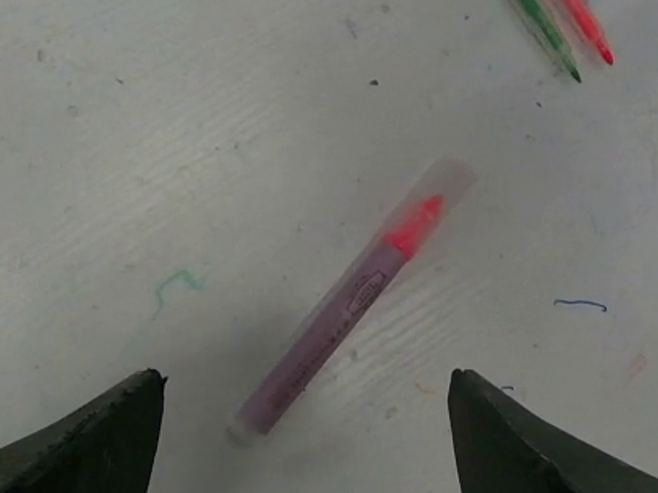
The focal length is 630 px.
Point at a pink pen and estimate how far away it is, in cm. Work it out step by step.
Pixel: (442, 185)
Edges: (236, 438), (461, 164)
Span in pixels = √((461 − 236)² + (438 − 164)²) = 355 px
True span ≈ 12.4 cm
Distance = focal length × true span ÷ span in pixels = 630 × 12.4 ÷ 355 = 22.0 cm
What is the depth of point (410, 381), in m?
0.222
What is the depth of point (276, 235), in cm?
20.9
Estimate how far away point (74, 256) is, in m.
0.192
